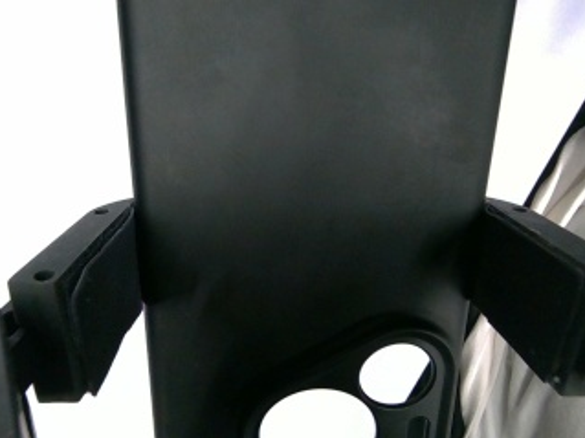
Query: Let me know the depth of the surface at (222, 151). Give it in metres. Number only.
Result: 0.074
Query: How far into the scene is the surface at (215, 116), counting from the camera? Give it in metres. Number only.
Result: 0.072
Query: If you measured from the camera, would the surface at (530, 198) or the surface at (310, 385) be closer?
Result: surface at (310, 385)
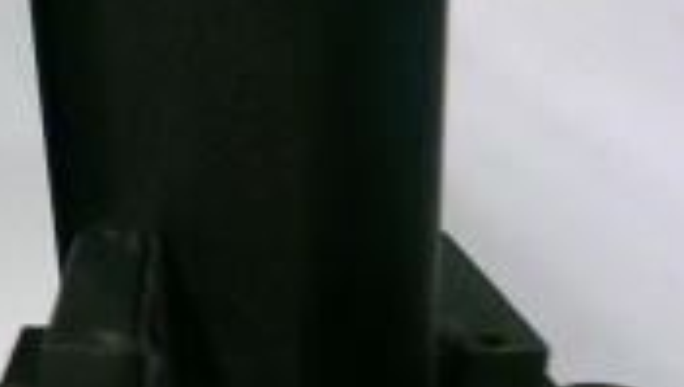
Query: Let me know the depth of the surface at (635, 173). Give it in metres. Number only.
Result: 0.281
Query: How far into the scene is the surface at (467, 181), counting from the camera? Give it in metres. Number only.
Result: 0.280
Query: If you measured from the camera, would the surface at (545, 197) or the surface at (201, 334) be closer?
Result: surface at (201, 334)
